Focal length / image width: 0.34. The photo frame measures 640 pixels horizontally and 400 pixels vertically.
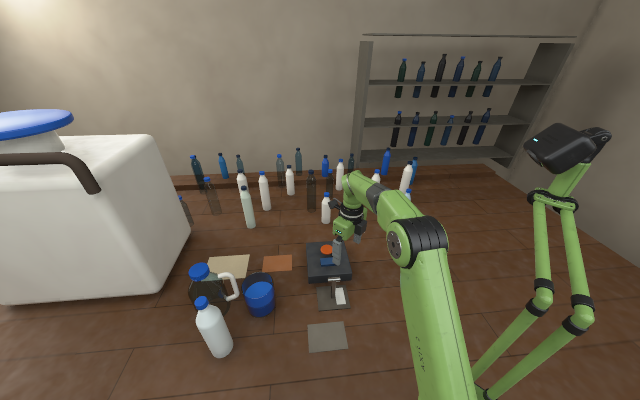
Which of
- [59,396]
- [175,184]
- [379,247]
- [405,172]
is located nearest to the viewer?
[59,396]

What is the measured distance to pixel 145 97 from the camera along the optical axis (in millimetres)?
1806

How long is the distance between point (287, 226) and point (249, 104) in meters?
1.203

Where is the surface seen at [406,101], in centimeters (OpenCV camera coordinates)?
(74.9, -85.3, 202.5)

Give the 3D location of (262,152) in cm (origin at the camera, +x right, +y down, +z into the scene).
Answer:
(-52.9, -43.7, 215.2)

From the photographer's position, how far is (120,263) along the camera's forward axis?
78.8cm

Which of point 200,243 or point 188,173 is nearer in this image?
point 200,243

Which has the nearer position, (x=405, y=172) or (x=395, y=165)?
(x=405, y=172)

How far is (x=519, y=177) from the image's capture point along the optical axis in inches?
97.77

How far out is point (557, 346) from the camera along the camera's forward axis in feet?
1.177

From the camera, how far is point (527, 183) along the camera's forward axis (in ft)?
7.875

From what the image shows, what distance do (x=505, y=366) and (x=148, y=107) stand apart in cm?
255.4

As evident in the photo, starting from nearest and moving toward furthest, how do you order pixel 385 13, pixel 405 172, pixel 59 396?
pixel 59 396, pixel 405 172, pixel 385 13

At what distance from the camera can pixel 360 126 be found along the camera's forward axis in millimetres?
1567

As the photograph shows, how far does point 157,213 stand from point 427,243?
977mm

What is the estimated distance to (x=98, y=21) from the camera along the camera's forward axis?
153.3cm

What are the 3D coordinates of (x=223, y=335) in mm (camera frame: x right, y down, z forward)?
(-283, 398, 687)

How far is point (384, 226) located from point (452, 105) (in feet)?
7.188

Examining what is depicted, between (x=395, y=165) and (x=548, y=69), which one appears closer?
(x=548, y=69)

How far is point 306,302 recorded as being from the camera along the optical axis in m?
0.890

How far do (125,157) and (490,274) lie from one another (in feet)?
4.787

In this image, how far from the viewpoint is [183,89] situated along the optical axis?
1802 millimetres

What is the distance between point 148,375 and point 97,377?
5.76 inches
